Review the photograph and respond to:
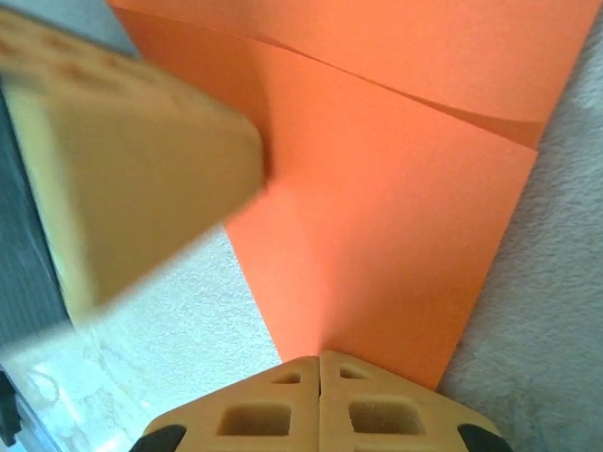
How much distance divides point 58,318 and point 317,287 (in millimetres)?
45

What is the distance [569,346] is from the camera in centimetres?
6.0

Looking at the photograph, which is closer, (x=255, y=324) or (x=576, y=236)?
(x=576, y=236)

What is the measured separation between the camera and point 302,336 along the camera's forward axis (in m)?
0.096

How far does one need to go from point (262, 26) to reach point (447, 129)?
3.9 cm

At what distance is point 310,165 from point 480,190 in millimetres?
31

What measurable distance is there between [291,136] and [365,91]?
0.018 m

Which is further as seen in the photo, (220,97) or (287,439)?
(220,97)

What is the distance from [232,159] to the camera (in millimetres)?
77

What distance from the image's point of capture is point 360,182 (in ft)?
0.241

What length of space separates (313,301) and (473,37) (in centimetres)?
5.6

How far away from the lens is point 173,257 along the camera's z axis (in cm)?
7.4

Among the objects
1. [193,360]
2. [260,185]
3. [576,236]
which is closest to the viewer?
[576,236]

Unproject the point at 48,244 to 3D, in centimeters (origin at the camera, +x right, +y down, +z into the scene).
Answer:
(-3.4, 0.2, 6.1)

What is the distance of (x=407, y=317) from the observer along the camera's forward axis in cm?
7.5

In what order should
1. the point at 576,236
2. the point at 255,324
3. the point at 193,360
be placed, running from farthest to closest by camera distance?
the point at 193,360 > the point at 255,324 > the point at 576,236

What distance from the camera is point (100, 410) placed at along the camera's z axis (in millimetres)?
205

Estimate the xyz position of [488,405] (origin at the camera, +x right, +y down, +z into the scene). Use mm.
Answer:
(31, 30, 72)

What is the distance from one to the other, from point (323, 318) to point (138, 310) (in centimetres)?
8.2

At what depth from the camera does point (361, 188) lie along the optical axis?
74mm

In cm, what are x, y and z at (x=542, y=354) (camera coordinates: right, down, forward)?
(3.5, 1.9, 6.3)

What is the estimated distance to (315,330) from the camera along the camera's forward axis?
0.092 metres
